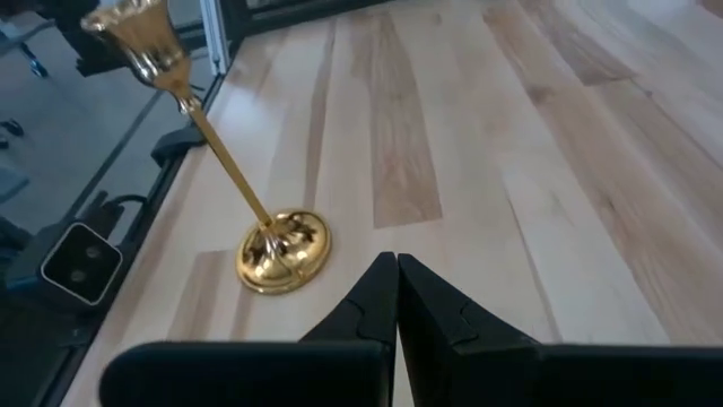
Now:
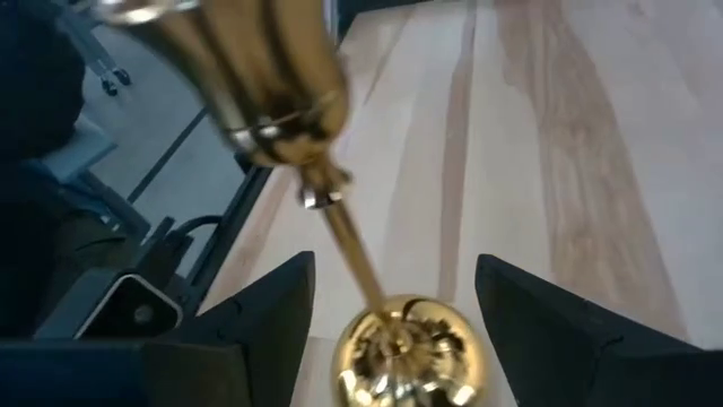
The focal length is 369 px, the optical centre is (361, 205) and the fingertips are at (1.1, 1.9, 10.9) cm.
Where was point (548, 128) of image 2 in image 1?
[377, 101]
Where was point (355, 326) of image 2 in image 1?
[247, 233]
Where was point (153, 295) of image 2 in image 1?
[98, 239]
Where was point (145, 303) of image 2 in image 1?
[93, 245]
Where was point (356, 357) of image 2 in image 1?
[247, 247]
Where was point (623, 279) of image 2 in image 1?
[410, 175]
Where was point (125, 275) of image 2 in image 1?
[74, 223]
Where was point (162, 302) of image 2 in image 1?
[106, 245]
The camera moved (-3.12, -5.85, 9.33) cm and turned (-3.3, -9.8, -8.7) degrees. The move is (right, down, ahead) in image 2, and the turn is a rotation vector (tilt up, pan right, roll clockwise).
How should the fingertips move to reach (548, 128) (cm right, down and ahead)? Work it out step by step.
In image 1: (377, 101)
Lens distortion: small
Without the rotation = (377, 101) rotated by (3.3, 9.8, 8.7) degrees = (460, 83)
Parallax in x = 460 - 548 = -88 px
Pixels from centre = 460 - 361 = 99 px
Depth = (focal length × move right - pixels from centre × move ahead) / parallax = (369 × (-3.12) - 99 × 9.33) / (-88) = (-1151.28 - 923.67) / (-88) = -2074.95 / (-88) = 23.6 cm
Right of the camera = (x - centre x) × depth / focal length = (548 - 361) × 23.6 / 369 = 12.0 cm
Down from the camera = (y - centre y) × depth / focal length = (128 - 205) × 23.6 / 369 = -4.9 cm
Offset = (right, down, depth) - fingertips = (12.0, -4.9, 23.6) - (1.1, 1.9, 10.9) = (10.9, -6.8, 12.7) cm
Between the fingers? no
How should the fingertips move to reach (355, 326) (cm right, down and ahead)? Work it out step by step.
In image 1: (247, 233)
Lens distortion: small
Without the rotation = (247, 233) rotated by (3.3, 9.8, 8.7) degrees = (312, 199)
Parallax in y = 199 - 326 = -127 px
Pixels from centre = 199 - 205 = -6 px
Depth = (focal length × move down - pixels from centre × move ahead) / parallax = (369 × (-5.85) - (-6) × 9.33) / (-127) = (-2158.65 - (-55.98)) / (-127) = -2102.67 / (-127) = 16.6 cm
Right of the camera = (x - centre x) × depth / focal length = (355 - 361) × 16.6 / 369 = -0.3 cm
Down from the camera = (y - centre y) × depth / focal length = (326 - 205) × 16.6 / 369 = 5.4 cm
Offset = (right, down, depth) - fingertips = (-0.3, 5.4, 16.6) - (1.1, 1.9, 10.9) = (-1.4, 3.5, 5.7) cm
Between the fingers? no
